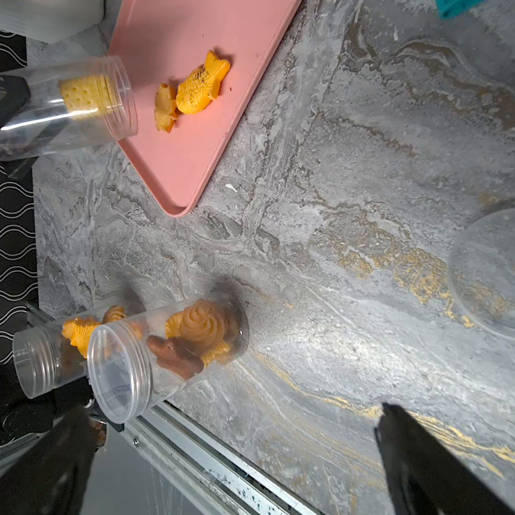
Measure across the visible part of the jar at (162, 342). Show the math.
Physical span ~ 6.0 cm
Edges: (149, 311), (183, 387)
Apparent span = sqrt((183 - 149)**2 + (387 - 311)**2) = 83 px
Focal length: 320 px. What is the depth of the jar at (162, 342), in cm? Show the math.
Depth = focal length * physical span / apparent span = 320 * 6.0 / 83 = 23.1 cm
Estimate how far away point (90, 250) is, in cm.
49.2
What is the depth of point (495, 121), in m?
0.172
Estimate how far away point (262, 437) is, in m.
0.296
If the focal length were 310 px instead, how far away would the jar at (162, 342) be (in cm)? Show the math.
Depth = focal length * physical span / apparent span = 310 * 6.0 / 83 = 22.4 cm
